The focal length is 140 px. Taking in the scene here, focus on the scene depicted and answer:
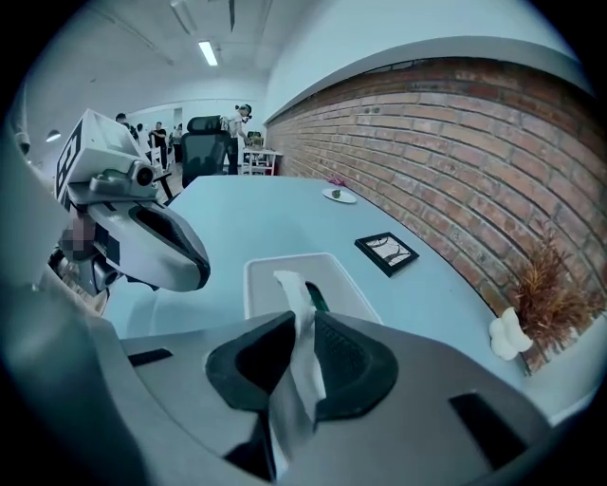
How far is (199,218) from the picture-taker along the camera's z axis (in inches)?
12.23

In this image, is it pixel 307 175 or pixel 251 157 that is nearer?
pixel 307 175

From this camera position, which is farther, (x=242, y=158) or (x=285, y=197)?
(x=242, y=158)

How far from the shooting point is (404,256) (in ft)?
1.01

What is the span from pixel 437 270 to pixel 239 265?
19.03 inches

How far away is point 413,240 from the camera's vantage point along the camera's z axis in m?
0.41

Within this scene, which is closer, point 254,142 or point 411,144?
point 411,144

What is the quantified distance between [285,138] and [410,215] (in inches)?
85.18

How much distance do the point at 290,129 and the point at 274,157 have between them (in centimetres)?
54.2

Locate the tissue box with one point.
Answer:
(261, 286)

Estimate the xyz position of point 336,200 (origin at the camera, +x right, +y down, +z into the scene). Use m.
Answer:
(0.124, -0.165, 0.557)

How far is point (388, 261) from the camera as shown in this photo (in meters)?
0.28

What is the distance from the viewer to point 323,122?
0.93 m

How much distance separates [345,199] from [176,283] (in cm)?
58.9

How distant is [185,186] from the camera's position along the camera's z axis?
3.609 feet

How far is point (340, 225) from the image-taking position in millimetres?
396

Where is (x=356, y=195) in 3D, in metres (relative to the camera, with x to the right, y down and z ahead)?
(0.262, -0.241, 0.696)

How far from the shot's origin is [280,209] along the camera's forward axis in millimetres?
414
